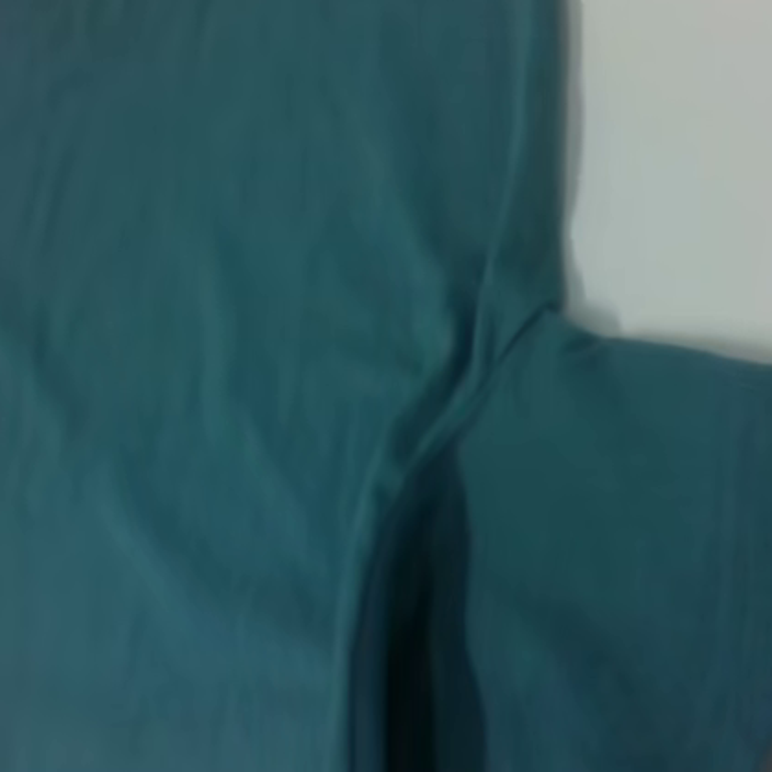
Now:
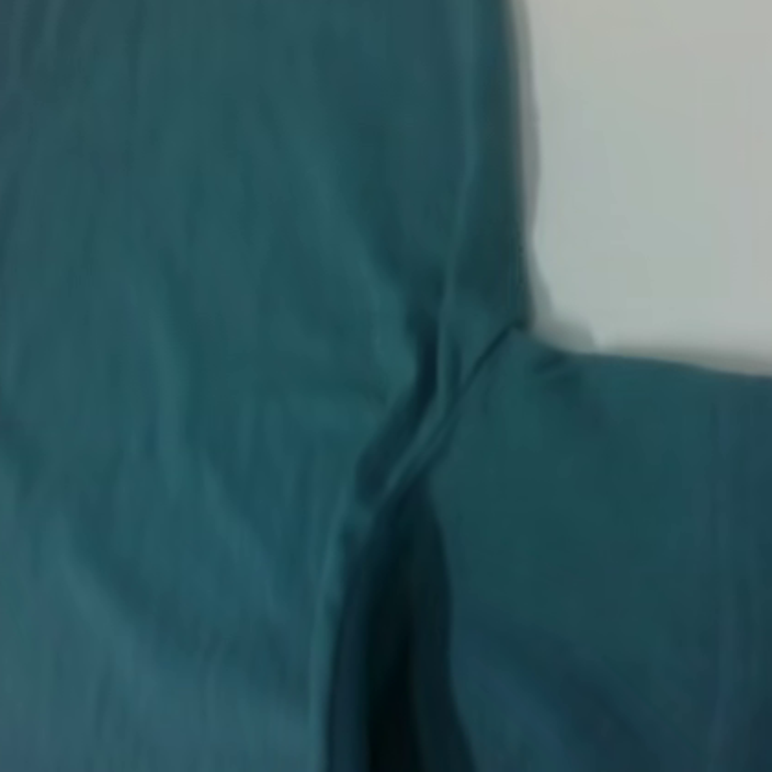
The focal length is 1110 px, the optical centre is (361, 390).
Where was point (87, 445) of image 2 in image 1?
[132, 398]
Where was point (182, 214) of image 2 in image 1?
[235, 184]
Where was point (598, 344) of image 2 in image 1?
[623, 328]
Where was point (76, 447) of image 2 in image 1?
[121, 399]
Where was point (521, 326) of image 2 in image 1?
[553, 308]
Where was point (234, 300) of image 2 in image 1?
[281, 269]
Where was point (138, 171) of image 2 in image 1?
[195, 141]
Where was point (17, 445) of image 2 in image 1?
[64, 394]
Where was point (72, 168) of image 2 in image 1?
[130, 133]
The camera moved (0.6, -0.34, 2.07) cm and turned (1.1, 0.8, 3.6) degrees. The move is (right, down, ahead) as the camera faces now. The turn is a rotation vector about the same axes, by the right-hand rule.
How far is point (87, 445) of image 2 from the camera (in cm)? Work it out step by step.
Same point in image 1: (132, 398)
Lens distortion: small
With the camera's turn undone = (132, 398) rotated by (-1.1, -0.8, -3.6) degrees = (117, 434)
Disparity in x = 117 - 87 = 30 px
Pixels from centre = 117 - 361 = -244 px
Depth = (focal length * move right - pixels from centre * move ahead) / disparity = (1110 * 0.6 - (-244) * 2.07) / 30 = (666 - (-505.08)) / 30 = 1171.08 / 30 = 39.0 cm
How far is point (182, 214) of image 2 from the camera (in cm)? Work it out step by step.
Same point in image 1: (235, 184)
Lens distortion: small
With the camera's turn undone = (235, 184) rotated by (-1.1, -0.8, -3.6) degrees = (208, 214)
Disparity in x = 208 - 182 = 26 px
Pixels from centre = 208 - 361 = -153 px
Depth = (focal length * move right - pixels from centre * move ahead) / disparity = (1110 * 0.6 - (-153) * 2.07) / 26 = (666 - (-316.71)) / 26 = 982.71 / 26 = 37.8 cm
